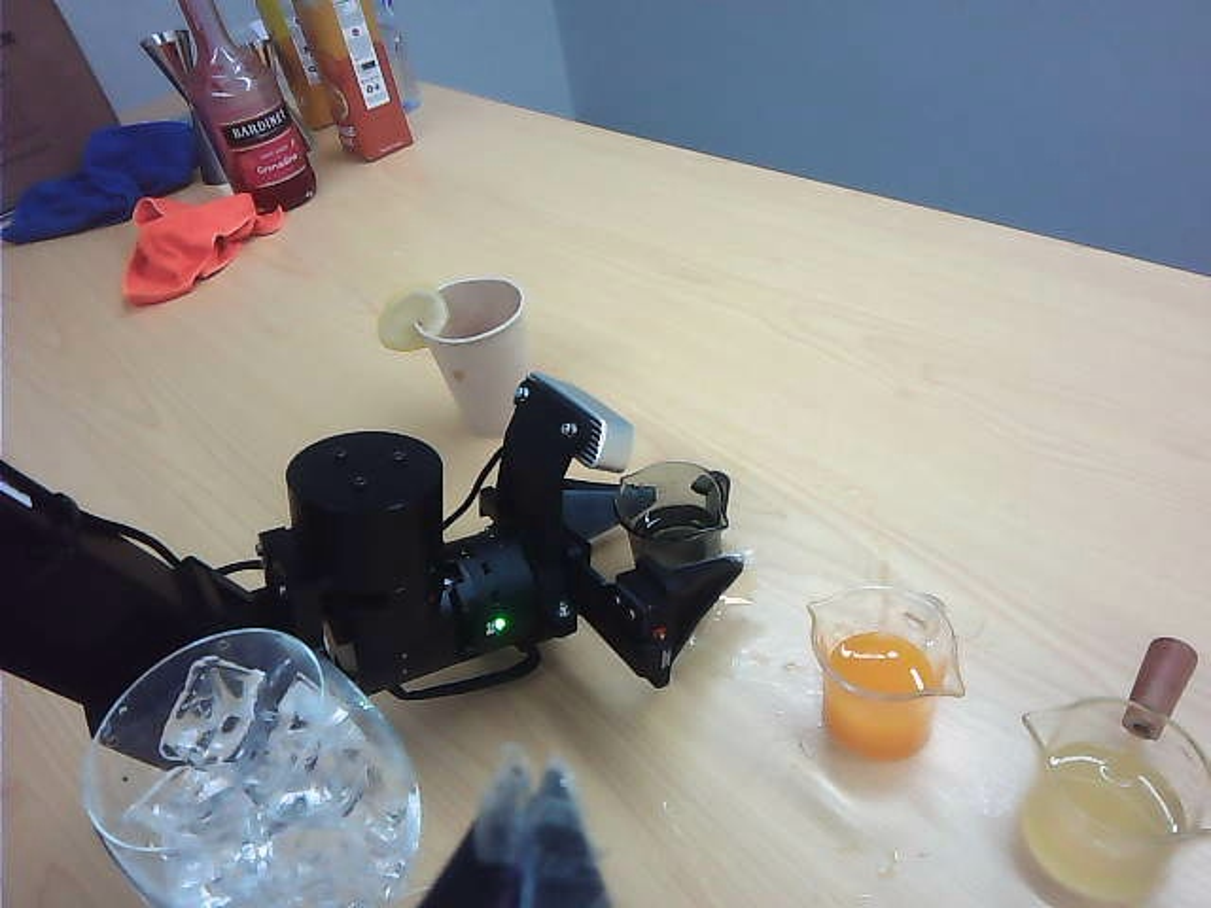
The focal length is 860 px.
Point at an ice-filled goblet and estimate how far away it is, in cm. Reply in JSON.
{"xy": [258, 785], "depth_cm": 24.6}
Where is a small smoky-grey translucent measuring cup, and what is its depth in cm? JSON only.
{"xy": [672, 509], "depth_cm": 46.8}
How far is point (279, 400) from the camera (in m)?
0.68
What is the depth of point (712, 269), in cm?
72.8
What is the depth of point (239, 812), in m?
0.24
